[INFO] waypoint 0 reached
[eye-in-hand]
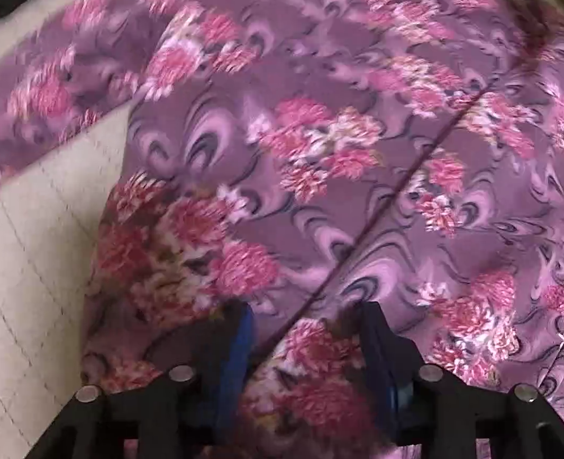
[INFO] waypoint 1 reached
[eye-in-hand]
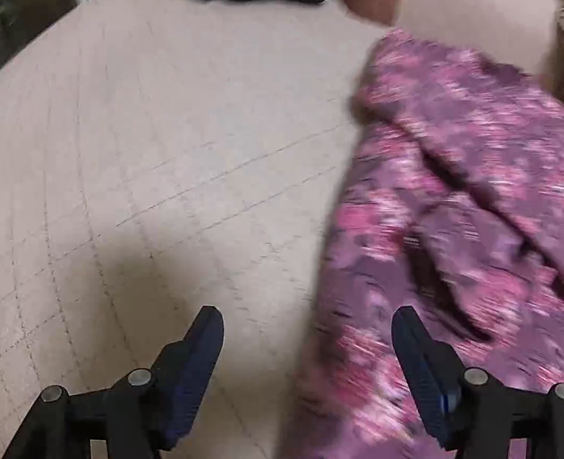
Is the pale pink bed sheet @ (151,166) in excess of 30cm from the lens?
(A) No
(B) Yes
A

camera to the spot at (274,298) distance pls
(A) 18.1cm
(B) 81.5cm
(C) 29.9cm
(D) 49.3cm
A

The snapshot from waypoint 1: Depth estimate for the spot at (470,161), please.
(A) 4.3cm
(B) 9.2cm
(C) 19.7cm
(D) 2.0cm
C

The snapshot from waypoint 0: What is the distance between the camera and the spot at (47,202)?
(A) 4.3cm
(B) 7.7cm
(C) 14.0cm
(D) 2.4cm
C

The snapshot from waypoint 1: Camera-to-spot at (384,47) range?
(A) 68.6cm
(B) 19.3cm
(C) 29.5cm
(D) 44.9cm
C

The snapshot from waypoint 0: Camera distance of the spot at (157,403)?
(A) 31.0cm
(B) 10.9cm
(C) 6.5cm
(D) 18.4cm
C

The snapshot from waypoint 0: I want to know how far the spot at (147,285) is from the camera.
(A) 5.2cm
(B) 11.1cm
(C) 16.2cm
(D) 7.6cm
B

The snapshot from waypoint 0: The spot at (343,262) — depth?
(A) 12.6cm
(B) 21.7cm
A

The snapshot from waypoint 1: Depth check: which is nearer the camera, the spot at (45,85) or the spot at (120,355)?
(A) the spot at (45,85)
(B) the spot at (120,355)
B

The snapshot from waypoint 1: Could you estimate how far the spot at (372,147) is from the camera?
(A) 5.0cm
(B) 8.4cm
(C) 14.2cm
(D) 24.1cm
D

